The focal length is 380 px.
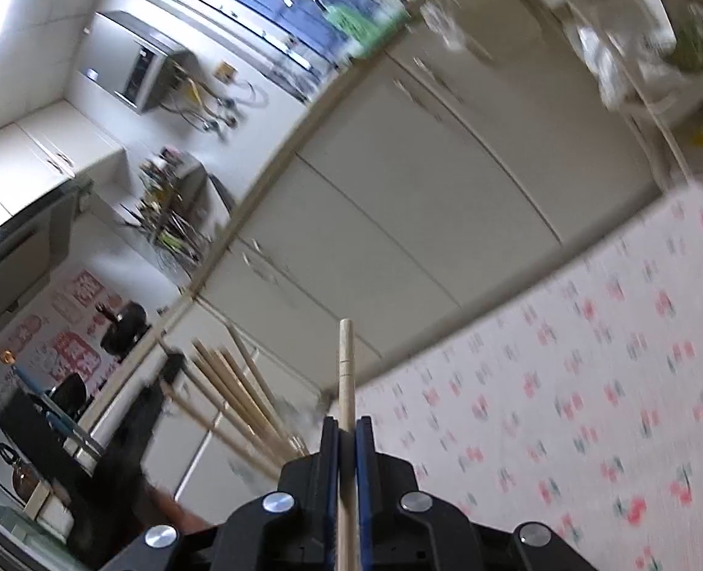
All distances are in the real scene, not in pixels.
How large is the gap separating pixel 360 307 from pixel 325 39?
1.124m

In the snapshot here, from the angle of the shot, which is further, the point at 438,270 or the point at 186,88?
the point at 186,88

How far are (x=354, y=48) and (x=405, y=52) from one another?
72.0 centimetres

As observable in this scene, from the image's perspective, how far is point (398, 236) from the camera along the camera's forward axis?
108.0 cm

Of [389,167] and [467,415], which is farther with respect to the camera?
[389,167]

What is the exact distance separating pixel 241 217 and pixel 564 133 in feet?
3.181

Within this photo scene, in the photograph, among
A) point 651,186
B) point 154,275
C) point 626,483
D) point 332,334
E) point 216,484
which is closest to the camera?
point 626,483

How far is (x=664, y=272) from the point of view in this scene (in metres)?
0.193

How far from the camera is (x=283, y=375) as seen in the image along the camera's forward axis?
1.512 metres

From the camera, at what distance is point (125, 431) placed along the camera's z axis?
0.176 m

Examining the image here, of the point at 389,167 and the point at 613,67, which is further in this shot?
the point at 389,167

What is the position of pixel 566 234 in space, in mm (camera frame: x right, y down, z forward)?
(588, -158, 913)

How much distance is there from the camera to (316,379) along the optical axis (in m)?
1.560

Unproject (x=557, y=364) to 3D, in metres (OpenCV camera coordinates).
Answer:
(0.144, 0.051, 0.231)

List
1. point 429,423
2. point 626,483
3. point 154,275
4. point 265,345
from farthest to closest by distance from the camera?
point 154,275 → point 265,345 → point 429,423 → point 626,483

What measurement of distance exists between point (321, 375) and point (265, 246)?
617 millimetres

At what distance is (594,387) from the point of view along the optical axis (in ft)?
0.630

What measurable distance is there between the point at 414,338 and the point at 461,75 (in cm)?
86.9

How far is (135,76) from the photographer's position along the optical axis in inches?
51.63

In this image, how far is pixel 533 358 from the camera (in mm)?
257

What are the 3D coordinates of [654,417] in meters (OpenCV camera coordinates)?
(0.162, 0.062, 0.142)

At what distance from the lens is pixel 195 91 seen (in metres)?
1.459

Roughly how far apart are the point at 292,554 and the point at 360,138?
97.9cm
